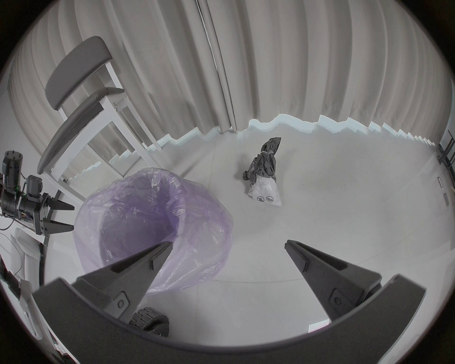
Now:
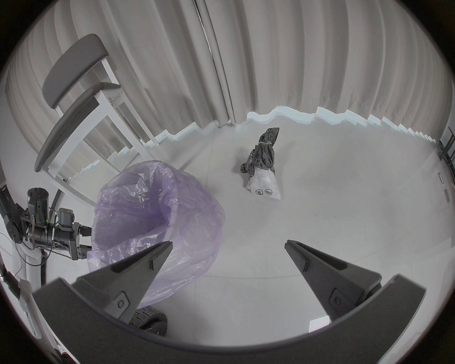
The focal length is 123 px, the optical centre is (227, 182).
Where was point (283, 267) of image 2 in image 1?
[283, 272]
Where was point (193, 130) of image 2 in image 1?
[196, 135]
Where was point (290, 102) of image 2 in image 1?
[292, 110]
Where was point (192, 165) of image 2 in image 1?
[194, 170]
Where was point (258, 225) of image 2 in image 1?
[259, 230]
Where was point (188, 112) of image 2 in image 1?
[190, 118]
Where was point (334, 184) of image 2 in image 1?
[333, 191]
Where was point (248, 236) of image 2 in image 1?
[250, 241]
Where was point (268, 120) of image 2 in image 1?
[269, 128]
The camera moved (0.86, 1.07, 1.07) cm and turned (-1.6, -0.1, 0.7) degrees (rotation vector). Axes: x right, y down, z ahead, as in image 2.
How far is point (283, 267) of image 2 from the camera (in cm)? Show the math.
Match in image 1: (283, 272)
Lens distortion: too large to triangulate
Depth by eye ~ 26.0 cm
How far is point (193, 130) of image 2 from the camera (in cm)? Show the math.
Match in image 1: (196, 135)
Lens distortion: small
Without the rotation = (196, 135) rotated by (1.6, 0.1, -0.7) degrees = (195, 131)
Parallax in x = 195 - 193 = 2 px, too small to triangulate
Depth by eye ~ 71.7 cm
